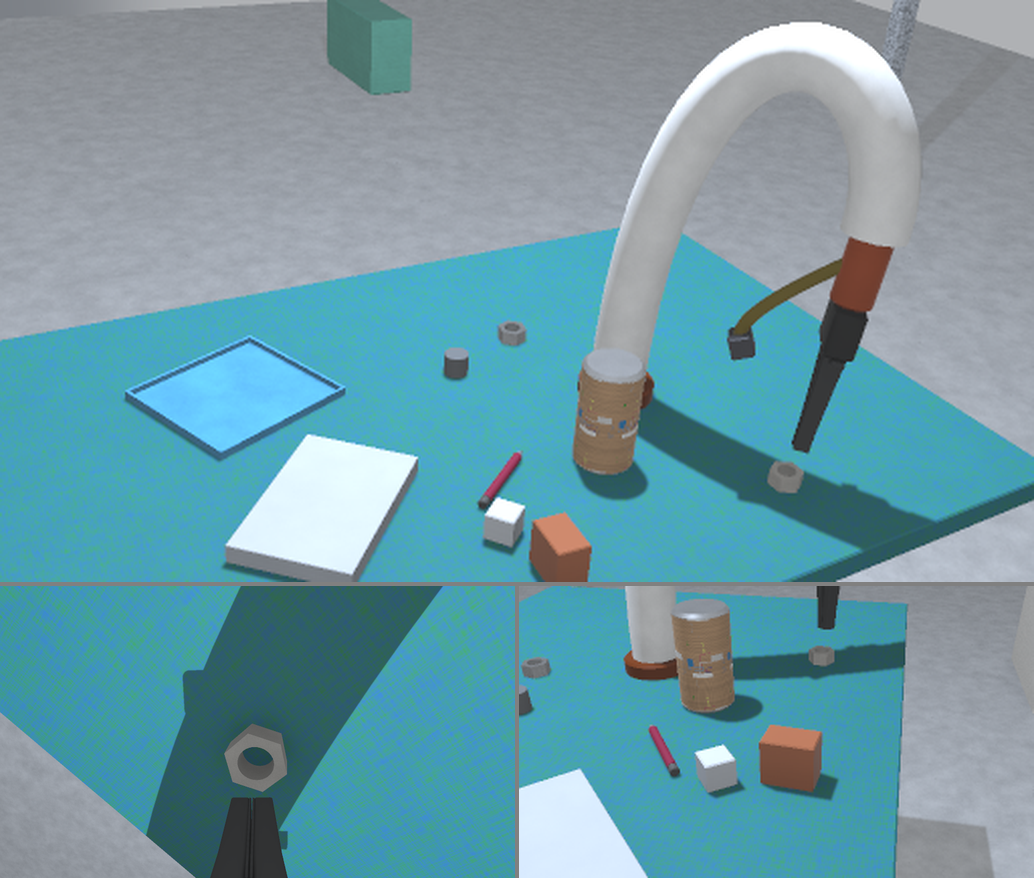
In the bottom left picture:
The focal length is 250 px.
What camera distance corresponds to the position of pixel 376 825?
16.2 centimetres

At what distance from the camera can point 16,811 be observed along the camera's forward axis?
105.4 centimetres

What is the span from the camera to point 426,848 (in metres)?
0.16

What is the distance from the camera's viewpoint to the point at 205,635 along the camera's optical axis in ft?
0.43

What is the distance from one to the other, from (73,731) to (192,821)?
0.10 meters

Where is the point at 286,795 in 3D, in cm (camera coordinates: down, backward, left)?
(4.2, -16.2, -1.9)

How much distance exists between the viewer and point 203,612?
12.9 cm

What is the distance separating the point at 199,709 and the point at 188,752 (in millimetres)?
30

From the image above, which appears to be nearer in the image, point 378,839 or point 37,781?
point 378,839

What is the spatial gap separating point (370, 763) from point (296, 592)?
0.10 meters

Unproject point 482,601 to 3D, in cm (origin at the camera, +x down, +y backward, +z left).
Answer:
(-6.0, -11.3, -10.4)

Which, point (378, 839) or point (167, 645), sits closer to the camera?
point (167, 645)

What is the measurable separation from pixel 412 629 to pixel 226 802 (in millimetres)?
148

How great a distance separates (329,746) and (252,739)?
1.90 inches

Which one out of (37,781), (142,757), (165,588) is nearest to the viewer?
(165,588)

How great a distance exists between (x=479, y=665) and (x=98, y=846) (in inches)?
53.38

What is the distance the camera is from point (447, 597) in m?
0.11

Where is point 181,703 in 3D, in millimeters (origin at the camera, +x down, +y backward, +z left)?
(-17, -148, 46)

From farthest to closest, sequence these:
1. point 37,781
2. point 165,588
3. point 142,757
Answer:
1. point 37,781
2. point 142,757
3. point 165,588

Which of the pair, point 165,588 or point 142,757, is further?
point 142,757

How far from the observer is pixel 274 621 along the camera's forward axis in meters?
0.13

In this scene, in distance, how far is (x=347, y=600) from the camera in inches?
4.70

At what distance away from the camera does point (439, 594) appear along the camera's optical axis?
114mm
